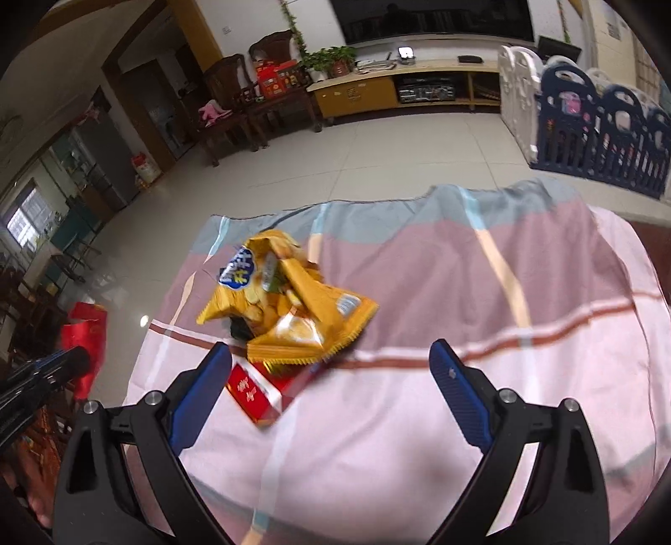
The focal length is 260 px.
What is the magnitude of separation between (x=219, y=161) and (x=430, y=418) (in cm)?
279.9

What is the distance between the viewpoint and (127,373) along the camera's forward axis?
36.31 inches

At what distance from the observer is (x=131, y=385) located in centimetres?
25.1

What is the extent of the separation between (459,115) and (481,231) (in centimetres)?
181.1

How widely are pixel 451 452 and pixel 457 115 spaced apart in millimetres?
2041

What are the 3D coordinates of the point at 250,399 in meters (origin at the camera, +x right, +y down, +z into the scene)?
(-0.066, 0.102, 0.183)

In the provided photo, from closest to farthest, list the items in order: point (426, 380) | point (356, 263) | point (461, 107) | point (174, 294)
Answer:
point (426, 380) < point (356, 263) < point (174, 294) < point (461, 107)

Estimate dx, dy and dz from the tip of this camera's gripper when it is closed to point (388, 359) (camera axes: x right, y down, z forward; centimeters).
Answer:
(4.2, 3.1, 6.1)

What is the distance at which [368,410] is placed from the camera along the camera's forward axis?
0.172m

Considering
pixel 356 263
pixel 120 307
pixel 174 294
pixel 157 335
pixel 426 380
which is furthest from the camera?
pixel 120 307

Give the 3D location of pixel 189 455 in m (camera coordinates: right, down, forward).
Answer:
(-0.141, 0.181, 0.178)

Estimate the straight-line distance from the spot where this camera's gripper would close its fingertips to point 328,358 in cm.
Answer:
8.8

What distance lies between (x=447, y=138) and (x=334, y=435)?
1633 mm

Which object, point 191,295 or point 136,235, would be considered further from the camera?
point 136,235

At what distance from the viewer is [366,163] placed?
4.408 feet

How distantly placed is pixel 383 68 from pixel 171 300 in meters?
2.005

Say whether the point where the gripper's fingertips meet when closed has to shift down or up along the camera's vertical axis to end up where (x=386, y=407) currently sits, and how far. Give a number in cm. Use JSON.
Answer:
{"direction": "down", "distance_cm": 6.3}

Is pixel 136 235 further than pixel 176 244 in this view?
Yes

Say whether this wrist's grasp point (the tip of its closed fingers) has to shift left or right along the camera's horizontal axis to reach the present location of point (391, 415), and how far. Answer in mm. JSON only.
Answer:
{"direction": "right", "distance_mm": 42}

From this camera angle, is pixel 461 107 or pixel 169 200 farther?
pixel 169 200

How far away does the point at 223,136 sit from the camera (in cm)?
259.9

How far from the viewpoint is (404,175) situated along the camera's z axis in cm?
117.1

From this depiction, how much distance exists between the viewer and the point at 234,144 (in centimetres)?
248.9

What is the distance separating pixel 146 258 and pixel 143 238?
47.2cm

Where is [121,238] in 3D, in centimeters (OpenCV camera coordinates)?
(-240.0, -39.1, 219.7)

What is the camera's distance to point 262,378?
191 millimetres

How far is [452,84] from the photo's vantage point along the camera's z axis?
1.364 m
